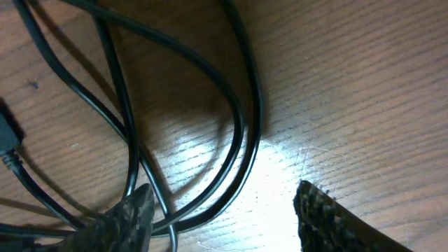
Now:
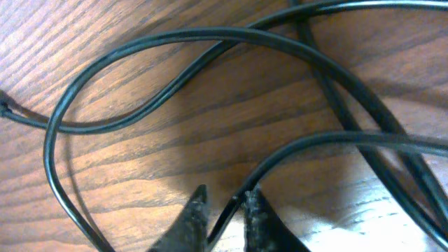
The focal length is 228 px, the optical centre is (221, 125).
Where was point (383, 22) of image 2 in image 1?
out of view
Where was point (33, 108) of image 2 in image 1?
out of view
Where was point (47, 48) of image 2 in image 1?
out of view
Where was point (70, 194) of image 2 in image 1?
out of view
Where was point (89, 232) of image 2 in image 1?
out of view
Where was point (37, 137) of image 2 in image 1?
out of view
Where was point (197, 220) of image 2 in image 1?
on the gripper
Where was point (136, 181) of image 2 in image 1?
out of view
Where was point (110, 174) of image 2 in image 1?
out of view
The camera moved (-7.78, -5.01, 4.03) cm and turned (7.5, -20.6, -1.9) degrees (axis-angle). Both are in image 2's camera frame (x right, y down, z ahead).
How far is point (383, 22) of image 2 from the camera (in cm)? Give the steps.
Same point in image 1: out of view, so can't triangulate
Depth by eye ≈ 7.3 cm
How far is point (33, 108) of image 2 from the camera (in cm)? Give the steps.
Same point in image 1: out of view, so can't triangulate
Depth by eye ≈ 13.6 cm
